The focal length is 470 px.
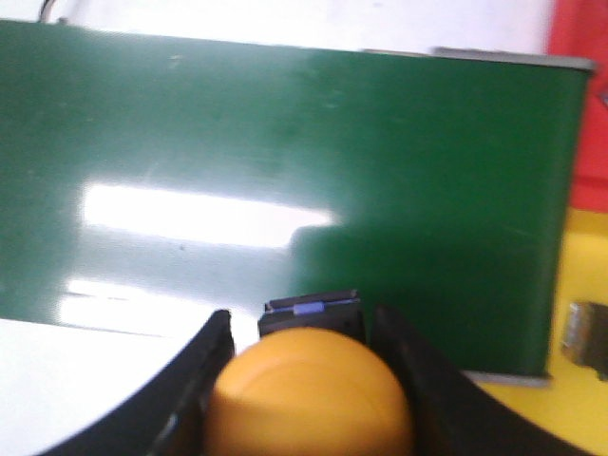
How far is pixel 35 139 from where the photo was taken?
23.6cm

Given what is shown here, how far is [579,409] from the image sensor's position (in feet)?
0.92

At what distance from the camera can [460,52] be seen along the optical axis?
0.738 ft

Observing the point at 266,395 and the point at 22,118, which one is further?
the point at 22,118

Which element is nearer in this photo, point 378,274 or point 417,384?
point 417,384

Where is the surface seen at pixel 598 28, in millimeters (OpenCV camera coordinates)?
(183, -116, 290)

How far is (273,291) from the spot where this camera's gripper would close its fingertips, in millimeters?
111

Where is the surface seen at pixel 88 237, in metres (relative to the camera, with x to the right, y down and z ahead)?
(-0.105, 0.010, 0.233)

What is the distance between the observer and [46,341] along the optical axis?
0.30 meters

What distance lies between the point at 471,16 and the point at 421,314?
194 millimetres

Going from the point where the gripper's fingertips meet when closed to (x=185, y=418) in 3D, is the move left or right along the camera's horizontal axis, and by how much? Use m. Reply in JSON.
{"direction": "left", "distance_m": 0.020}

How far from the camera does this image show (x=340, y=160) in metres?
0.23

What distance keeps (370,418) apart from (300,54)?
0.19m

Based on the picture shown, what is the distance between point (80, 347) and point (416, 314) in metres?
0.21

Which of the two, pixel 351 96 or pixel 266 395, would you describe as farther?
pixel 351 96

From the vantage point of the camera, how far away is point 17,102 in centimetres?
23.7

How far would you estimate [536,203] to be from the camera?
0.22 m

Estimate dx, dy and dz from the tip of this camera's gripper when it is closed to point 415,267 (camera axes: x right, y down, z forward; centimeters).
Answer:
(5.1, -0.8, 10.6)

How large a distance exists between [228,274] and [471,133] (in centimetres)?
13.4

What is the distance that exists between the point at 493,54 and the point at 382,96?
55mm

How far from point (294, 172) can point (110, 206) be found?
93mm

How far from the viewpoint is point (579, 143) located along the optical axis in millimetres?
223

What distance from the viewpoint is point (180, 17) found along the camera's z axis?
307 millimetres

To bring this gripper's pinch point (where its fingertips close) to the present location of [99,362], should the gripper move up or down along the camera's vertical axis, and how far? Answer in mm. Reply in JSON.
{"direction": "down", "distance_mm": 61}

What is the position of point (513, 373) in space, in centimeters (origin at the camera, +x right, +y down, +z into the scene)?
(9.7, 7.2, 21.7)
